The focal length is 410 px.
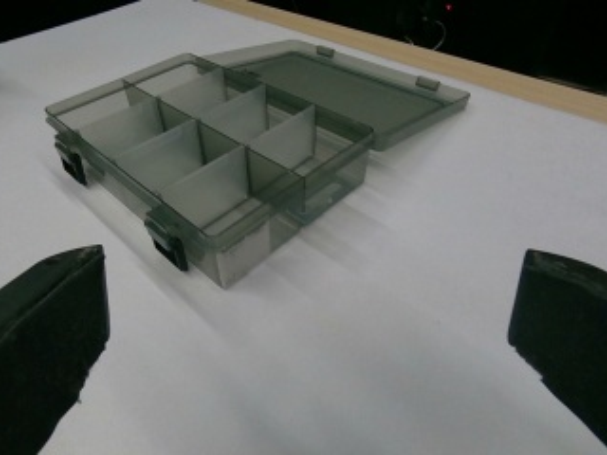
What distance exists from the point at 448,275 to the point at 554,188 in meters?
0.110

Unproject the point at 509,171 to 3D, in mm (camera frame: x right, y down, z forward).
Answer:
(138, -38, 292)

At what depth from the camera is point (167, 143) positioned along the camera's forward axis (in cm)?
25.9

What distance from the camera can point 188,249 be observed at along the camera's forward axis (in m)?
0.214

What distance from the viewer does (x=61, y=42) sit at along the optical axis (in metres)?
0.487

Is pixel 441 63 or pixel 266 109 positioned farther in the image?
pixel 441 63

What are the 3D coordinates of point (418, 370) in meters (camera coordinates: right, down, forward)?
(0.051, 0.064, 0.189)

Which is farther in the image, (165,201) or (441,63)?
(441,63)

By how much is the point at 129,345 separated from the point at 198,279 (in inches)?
1.94

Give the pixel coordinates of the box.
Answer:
[209,156]

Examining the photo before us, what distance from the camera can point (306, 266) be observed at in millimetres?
231

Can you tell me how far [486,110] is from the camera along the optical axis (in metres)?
0.350

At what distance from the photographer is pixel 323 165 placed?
0.230 metres

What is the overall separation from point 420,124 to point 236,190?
0.147 metres

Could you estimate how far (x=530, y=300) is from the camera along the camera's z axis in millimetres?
83

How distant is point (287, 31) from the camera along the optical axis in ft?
1.624

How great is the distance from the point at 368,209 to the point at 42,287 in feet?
0.721

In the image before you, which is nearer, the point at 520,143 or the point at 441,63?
the point at 520,143
